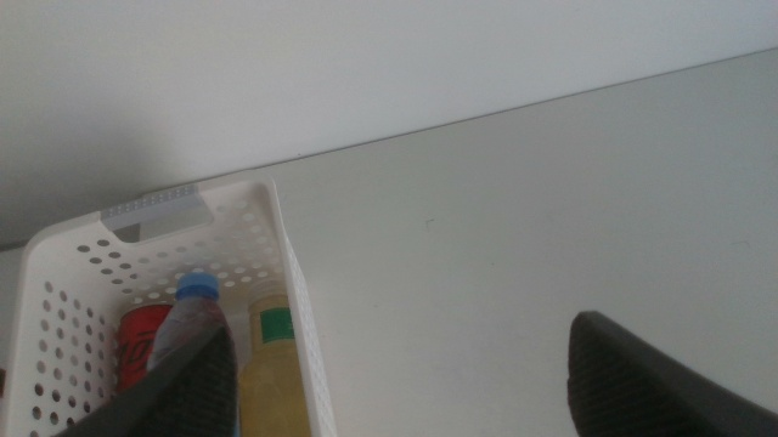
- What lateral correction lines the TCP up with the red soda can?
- Left by 0.190 m.
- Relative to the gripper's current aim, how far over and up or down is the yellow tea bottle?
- Left by 0.087 m, then down by 0.171 m.
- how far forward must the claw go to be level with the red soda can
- 0.263 m.
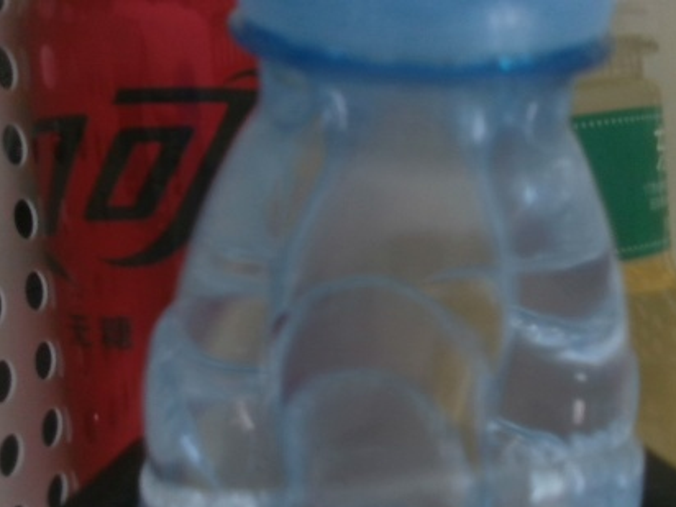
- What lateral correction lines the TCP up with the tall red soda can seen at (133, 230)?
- Left by 0.057 m.
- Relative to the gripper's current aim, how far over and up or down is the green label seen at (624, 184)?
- Right by 0.063 m, then up by 0.032 m.
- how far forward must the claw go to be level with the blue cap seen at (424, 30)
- 0.146 m.
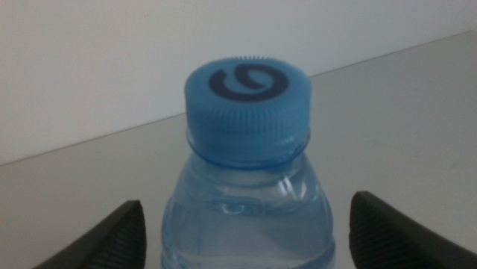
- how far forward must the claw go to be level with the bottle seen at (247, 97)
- 0.259 m.
